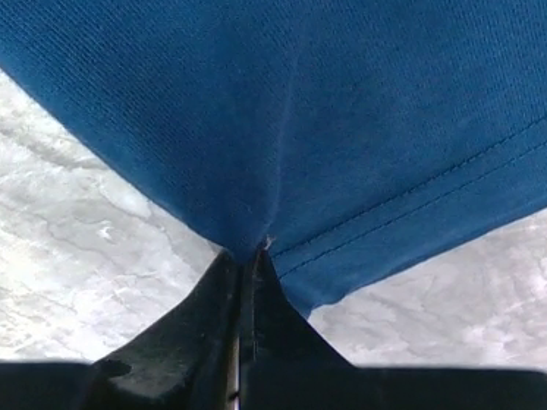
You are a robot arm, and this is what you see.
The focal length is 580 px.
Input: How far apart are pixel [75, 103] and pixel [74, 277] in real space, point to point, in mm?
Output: My estimate is 56 mm.
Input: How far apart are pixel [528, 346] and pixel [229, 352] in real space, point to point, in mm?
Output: My estimate is 163 mm.
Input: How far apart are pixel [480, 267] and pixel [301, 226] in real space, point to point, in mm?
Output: My estimate is 61 mm.
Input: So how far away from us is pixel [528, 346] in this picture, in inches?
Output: Its depth is about 8.3 in.
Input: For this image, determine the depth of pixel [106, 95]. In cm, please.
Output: The depth is 10.7 cm.
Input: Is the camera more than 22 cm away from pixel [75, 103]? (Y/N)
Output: N
